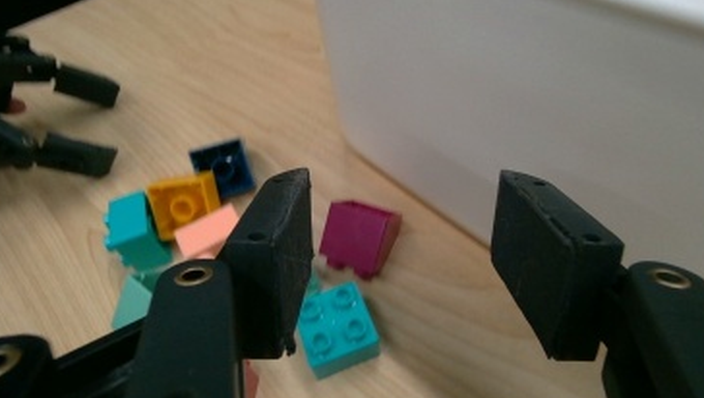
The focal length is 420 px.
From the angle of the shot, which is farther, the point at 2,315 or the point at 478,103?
the point at 2,315

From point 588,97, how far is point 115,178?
0.286 m

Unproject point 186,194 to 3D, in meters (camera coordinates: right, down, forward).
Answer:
(-0.092, -0.003, 0.236)

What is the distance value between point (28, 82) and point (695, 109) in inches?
14.73

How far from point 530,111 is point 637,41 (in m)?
0.041

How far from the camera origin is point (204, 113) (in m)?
0.324

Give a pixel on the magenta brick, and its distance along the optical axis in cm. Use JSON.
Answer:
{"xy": [360, 238], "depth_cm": 21.0}

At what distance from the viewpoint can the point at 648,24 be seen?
3.72 inches

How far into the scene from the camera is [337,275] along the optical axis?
0.225m

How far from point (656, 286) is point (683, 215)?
75 mm

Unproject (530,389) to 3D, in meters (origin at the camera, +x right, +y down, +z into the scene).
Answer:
(0.078, 0.083, 0.180)

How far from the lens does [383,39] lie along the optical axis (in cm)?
17.3

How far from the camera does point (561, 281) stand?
74 millimetres

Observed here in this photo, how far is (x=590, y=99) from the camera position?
11.8cm

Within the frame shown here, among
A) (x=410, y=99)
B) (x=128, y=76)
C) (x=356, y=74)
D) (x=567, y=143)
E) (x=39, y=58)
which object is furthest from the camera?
(x=128, y=76)

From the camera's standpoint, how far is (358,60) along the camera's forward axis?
0.198 metres

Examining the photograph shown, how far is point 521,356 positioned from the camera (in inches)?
7.44

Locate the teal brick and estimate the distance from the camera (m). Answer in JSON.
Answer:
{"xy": [339, 327], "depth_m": 0.186}

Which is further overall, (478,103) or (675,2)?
(478,103)
